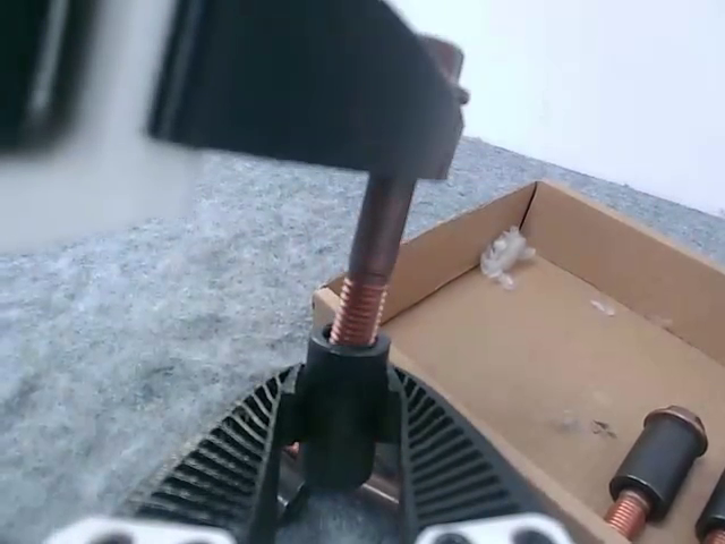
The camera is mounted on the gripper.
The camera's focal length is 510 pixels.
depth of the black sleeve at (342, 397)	11 centimetres.
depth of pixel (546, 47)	39 centimetres.
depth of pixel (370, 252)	10 centimetres.
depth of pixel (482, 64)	42 centimetres.
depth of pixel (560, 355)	22 centimetres.
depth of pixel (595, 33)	37 centimetres.
